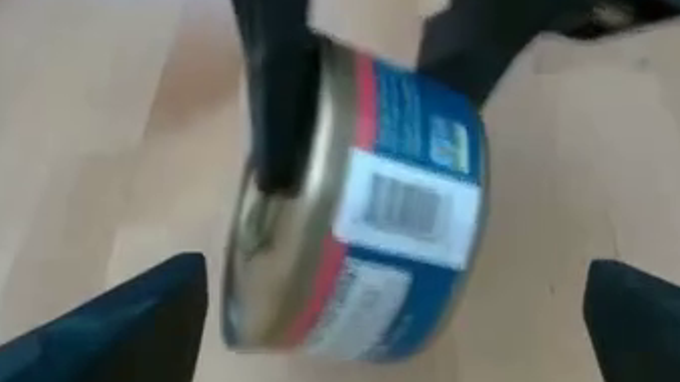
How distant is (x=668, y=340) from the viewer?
0.085 m

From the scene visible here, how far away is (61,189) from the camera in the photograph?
30.1 cm

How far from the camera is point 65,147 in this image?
31.9 cm

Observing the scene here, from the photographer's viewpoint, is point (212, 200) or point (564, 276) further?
point (212, 200)

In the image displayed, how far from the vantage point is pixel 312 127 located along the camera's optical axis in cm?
14.3

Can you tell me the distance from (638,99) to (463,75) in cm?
11.3

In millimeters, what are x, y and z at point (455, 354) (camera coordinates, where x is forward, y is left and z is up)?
(213, -38, -53)

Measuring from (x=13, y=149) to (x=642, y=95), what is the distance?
11.61 inches

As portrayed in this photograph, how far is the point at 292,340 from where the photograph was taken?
5.95 inches

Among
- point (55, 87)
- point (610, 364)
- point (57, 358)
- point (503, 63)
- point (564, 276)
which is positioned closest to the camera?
point (57, 358)

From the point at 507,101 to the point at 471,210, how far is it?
0.138 m

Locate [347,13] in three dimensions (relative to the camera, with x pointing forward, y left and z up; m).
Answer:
(0.333, -0.004, 0.092)

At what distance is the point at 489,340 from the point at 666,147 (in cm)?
10.3

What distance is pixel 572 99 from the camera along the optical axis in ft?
0.875

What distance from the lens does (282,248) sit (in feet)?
0.470

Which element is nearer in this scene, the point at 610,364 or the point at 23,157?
the point at 610,364

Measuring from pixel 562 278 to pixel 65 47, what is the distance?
0.301 m

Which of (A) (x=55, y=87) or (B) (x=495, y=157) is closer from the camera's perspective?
(B) (x=495, y=157)

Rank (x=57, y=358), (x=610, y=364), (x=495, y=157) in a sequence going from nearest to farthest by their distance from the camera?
(x=57, y=358) → (x=610, y=364) → (x=495, y=157)

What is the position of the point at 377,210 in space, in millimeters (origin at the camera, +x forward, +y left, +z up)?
(139, -8, -4)

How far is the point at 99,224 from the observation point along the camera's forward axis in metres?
0.283

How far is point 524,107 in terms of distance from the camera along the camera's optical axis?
0.886 ft

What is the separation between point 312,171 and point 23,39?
1.064 feet
